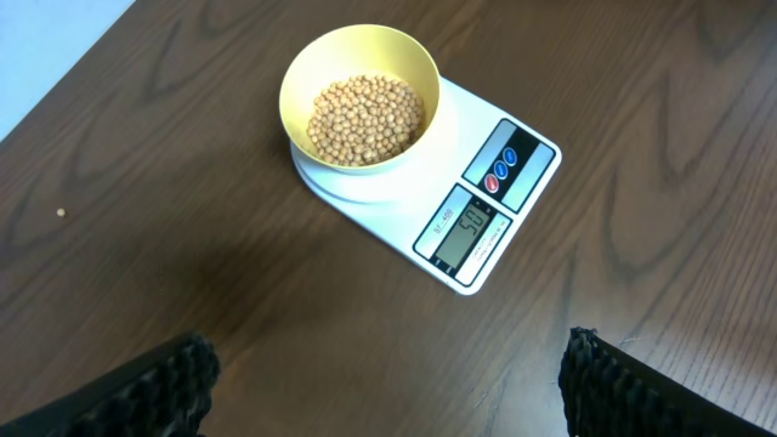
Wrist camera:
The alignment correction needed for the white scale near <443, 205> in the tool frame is 4.2 cm right and 5.8 cm down.
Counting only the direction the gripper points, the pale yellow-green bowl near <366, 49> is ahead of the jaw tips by 27.4 cm.
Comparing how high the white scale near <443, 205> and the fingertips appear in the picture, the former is higher.
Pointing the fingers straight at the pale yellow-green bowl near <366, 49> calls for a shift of 2.1 cm left and 5.6 cm up.
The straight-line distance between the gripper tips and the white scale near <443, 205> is 23.2 cm.
